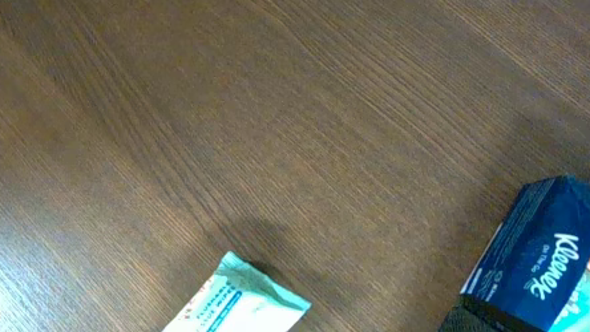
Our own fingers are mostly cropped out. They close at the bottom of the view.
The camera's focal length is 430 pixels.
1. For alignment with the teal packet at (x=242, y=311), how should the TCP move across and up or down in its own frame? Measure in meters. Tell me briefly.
You'd move 0.005 meters to the right and 0.141 meters down.
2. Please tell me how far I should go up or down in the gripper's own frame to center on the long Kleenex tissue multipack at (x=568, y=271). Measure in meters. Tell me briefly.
Shift 0.097 meters down.
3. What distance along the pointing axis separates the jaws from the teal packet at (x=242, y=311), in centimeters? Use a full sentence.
For the fingertips to be even with the teal packet at (x=242, y=311), the arm must advance 14.6 centimeters.
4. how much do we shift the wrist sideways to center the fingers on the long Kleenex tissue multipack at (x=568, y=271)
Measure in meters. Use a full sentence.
Centering the tool tip on the long Kleenex tissue multipack at (x=568, y=271) calls for a sideways translation of 0.201 meters to the right.
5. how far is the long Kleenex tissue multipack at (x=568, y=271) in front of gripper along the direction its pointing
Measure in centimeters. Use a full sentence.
The along-axis distance from the fingertips to the long Kleenex tissue multipack at (x=568, y=271) works out to 13.4 centimeters.
